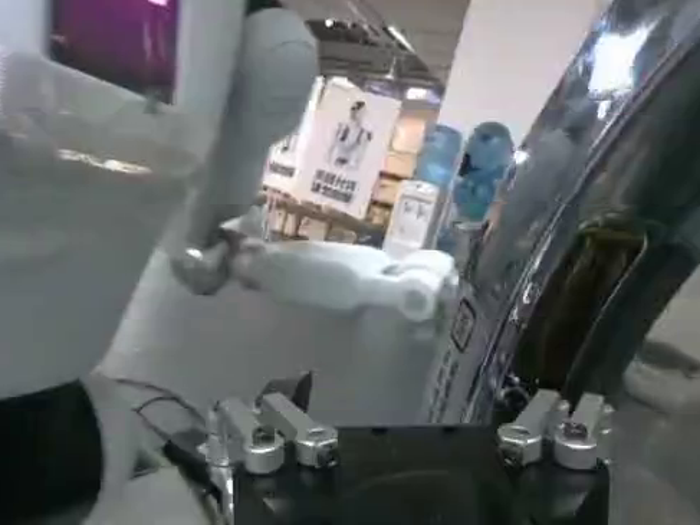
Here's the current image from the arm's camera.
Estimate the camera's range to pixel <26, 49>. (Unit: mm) 227 millimeters
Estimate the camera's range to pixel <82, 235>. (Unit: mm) 280 millimeters
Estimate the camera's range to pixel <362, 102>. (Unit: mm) 2077 millimeters
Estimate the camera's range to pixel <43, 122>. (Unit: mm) 236 millimeters
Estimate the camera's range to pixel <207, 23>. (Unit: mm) 310 millimeters
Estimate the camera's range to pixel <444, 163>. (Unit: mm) 1934 millimeters
